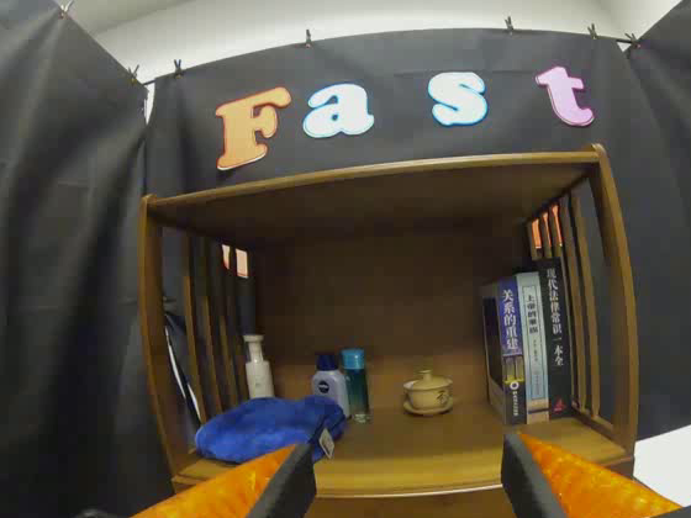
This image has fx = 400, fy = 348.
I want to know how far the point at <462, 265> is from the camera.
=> The depth is 30.2 inches.
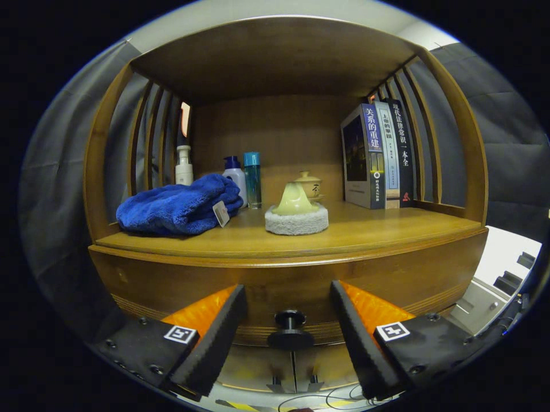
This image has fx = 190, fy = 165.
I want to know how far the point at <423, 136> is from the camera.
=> The depth is 10.1 inches.
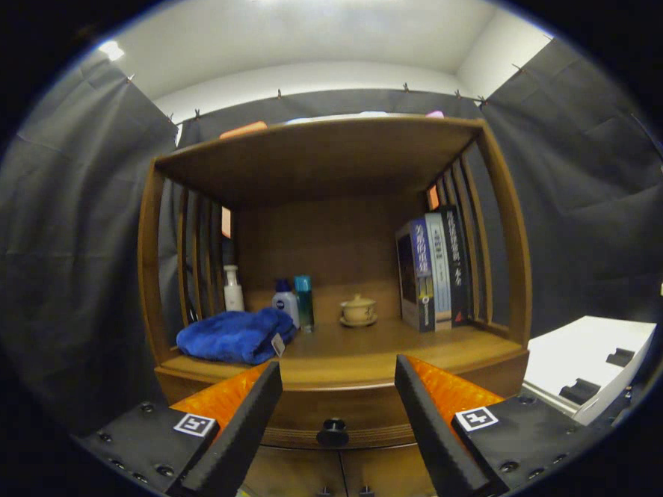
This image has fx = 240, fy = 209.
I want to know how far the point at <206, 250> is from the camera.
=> The depth is 20.0 inches.
